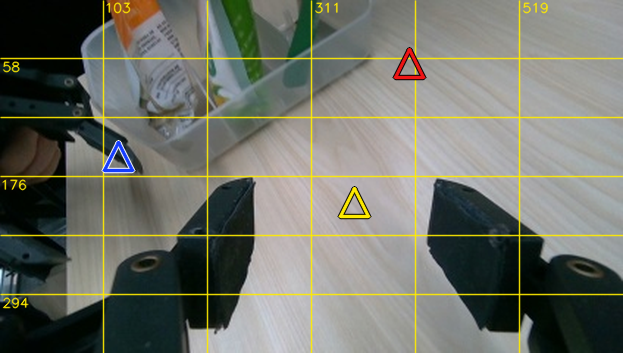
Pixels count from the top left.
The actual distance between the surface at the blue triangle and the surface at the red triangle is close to 0.247 meters.
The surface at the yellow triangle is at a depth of 0.231 meters.
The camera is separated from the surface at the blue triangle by 0.197 meters.
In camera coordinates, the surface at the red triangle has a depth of 0.292 meters.
